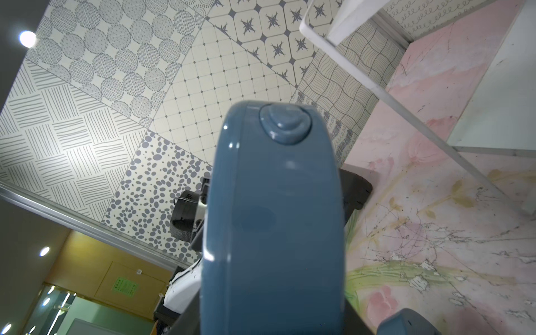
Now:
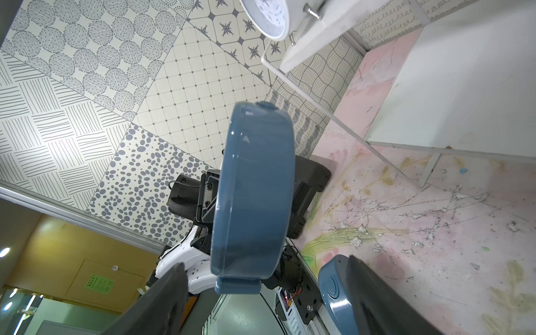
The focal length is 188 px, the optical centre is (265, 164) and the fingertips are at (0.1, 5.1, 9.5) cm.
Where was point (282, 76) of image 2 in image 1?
[332, 50]
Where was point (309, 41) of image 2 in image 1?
out of view
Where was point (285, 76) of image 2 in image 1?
[336, 50]
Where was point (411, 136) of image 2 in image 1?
out of view
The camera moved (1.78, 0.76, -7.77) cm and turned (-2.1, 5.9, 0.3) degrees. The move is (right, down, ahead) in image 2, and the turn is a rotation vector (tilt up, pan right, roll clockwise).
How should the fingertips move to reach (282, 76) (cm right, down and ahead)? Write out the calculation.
Match in image 1: (332, 50)
Lens distortion: small
With the camera's turn undone = (332, 50) rotated by (2.1, -5.9, -0.3) degrees = (312, 44)
Parallax in y = 44 − 76 = -32 px
Pixels from centre = 44 − 164 = -120 px
Depth = (focal length × move down − pixels from centre × move ahead) / parallax = (188 × 0.76 − (-120) × (-7.77)) / (-32) = (142.88 − 932.4) / (-32) = -789.52 / (-32) = 24.7 cm
Right of the camera ≈ 2.3 cm
Down from the camera ≈ -10.7 cm
Offset = (right, down, depth) − fingertips = (2.3, -10.7, 24.7) − (0.1, 5.1, 9.5) = (2.2, -15.8, 15.2) cm
Between the fingers? no
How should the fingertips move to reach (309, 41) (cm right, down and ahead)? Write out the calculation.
Match in image 1: out of view, so can't triangulate
Estimated depth ≈ 16.5 cm
Right of the camera ≈ 3.9 cm
Down from the camera ≈ -10.0 cm
Offset = (right, down, depth) − fingertips = (3.9, -10.0, 16.5) − (0.1, 5.1, 9.5) = (3.8, -15.1, 7.0) cm
Between the fingers? no
